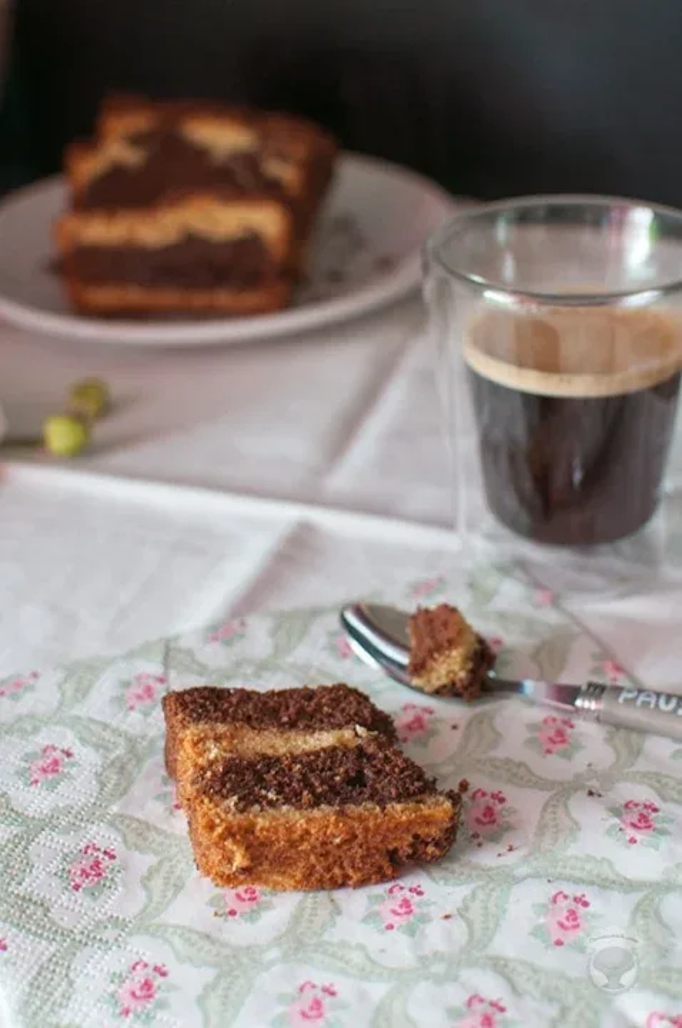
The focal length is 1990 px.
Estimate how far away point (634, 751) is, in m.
0.53
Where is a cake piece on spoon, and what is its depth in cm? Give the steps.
Position in the image: (447, 653)
Endpoints: (420, 608), (474, 698)
Apparent size = sqrt((474 - 420)**2 + (698 - 608)**2) = 105 px
Physical size ~ 3.0 cm
Distance from the camera = focal length * physical size / apparent size = 1990 * 3.0 / 105 = 56.9 cm
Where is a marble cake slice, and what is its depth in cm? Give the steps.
Position in the image: (318, 817)
Endpoints: (190, 825), (458, 808)
Apparent size = sqrt((458 - 190)**2 + (825 - 808)**2) = 269 px
Physical size ~ 6.6 cm
Distance from the camera = focal length * physical size / apparent size = 1990 * 6.6 / 269 = 48.8 cm
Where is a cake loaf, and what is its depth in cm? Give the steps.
Position in the image: (189, 209)
Endpoints: (57, 243), (331, 172)
Apparent size = sqrt((331 - 57)**2 + (243 - 172)**2) = 283 px
Physical size ~ 11.5 cm
Distance from the camera = focal length * physical size / apparent size = 1990 * 11.5 / 283 = 80.9 cm
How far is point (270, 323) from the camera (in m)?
0.77
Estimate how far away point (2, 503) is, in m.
0.69
